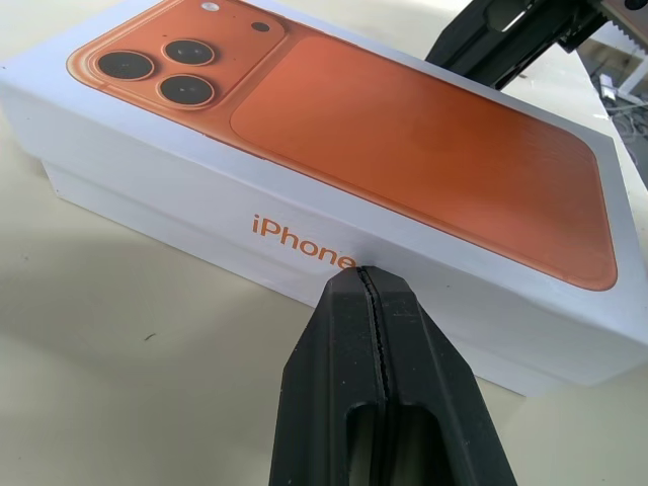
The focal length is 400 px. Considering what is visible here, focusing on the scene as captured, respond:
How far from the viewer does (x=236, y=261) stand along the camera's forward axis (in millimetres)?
115

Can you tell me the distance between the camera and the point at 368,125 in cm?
11.2

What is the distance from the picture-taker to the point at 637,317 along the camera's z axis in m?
0.088

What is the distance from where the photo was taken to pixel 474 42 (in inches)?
5.78

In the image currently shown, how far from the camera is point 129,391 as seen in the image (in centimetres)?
9.7

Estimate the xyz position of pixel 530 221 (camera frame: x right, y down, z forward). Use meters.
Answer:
(0.053, -0.006, 0.102)

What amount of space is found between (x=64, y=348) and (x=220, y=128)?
0.225 feet

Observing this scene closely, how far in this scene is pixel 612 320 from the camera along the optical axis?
8.7cm

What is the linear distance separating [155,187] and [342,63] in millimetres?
73

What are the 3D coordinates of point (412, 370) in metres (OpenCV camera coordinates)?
(0.014, 0.019, 0.061)

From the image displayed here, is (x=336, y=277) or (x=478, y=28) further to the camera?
(x=478, y=28)

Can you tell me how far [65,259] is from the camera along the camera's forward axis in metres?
0.115

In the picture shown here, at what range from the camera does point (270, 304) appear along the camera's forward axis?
121 millimetres

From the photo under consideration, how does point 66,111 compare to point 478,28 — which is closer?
point 66,111

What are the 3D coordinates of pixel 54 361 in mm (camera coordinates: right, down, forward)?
(-67, 29, 98)

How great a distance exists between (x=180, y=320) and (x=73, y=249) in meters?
0.040

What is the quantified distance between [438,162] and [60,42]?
10.8 cm

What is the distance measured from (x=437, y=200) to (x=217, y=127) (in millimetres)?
57

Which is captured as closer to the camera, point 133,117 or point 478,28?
point 133,117

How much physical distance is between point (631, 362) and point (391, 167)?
7.3 cm

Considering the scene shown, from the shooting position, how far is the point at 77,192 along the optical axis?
0.395 ft
